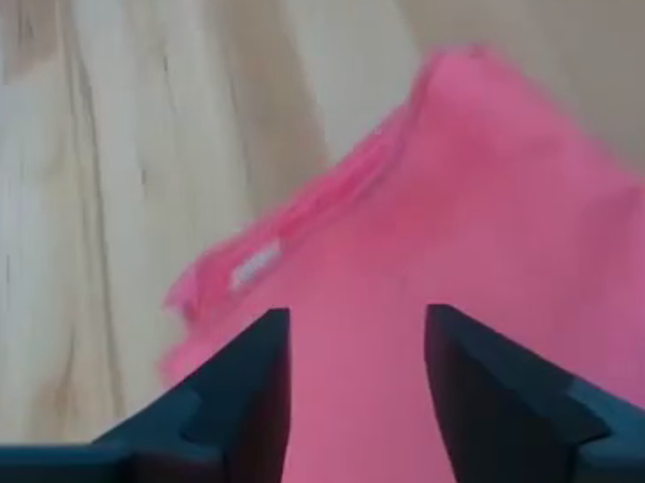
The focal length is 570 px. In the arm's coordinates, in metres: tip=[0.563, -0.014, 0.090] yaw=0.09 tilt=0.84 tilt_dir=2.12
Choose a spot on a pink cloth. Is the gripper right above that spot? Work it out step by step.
Pink cloth: at (479, 214)
Where the gripper would land: (454, 384)
Gap right in the image ≈ 0.015 m
Gap up in the image ≈ 0.054 m
Image right, in the arm's axes = (cos(yaw), sin(yaw)) = (cos(0.09), sin(0.09)) = (0.996, 0.090)
Image up, in the arm's axes = (-sin(yaw), cos(yaw)) = (-0.090, 0.996)
Move = gap right × image right + gap up × image up = 0.015 × (0.996, 0.090) + 0.054 × (-0.090, 0.996) = (0.010, 0.055) m
Target = tip + move = (0.563, -0.014) + (0.010, 0.055) = (0.573, 0.041) m
Length of the move = √(0.010² + 0.055²) = 0.056 m
Lined up (within 0.02 m)? 0.056 ≥ 0.02, so no
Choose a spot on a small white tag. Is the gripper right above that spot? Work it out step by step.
Small white tag: at (258, 260)
Where the gripper would land: (454, 384)
Gap right in the image ≈ -0.070 m
Gap up in the image ≈ 0.049 m
Image right, in the arm's axes = (cos(yaw), sin(yaw)) = (cos(0.09), sin(0.09)) = (0.996, 0.090)
Image up, in the arm's axes = (-sin(yaw), cos(yaw)) = (-0.090, 0.996)
Move = gap right × image right + gap up × image up = -0.070 × (0.996, 0.090) + 0.049 × (-0.090, 0.996) = (-0.074, 0.043) m
Target = tip + move = (0.563, -0.014) + (-0.074, 0.043) = (0.489, 0.029) m
Length of the move = √((-0.074)² + 0.043²) = 0.086 m
Lined up (within 0.02 m)? 0.086 ≥ 0.02, so no
